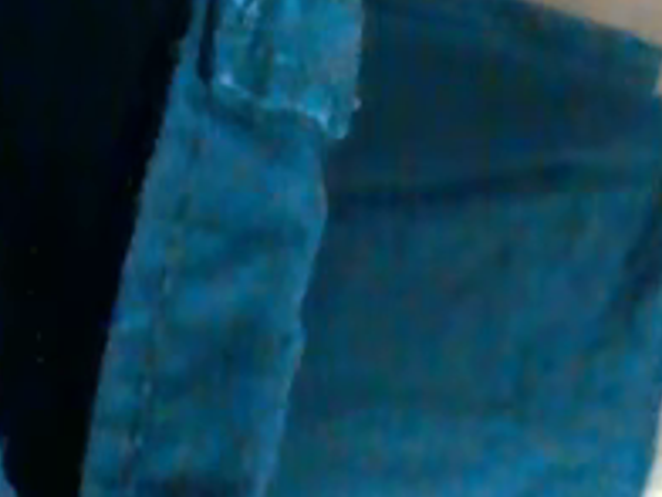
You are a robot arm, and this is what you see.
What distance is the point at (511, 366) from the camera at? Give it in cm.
34.2cm
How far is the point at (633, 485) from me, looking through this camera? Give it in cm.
35.4cm
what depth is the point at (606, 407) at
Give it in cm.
35.2cm
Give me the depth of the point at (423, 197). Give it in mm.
335mm
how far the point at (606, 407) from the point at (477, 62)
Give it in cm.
11.1cm
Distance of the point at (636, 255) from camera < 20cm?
no
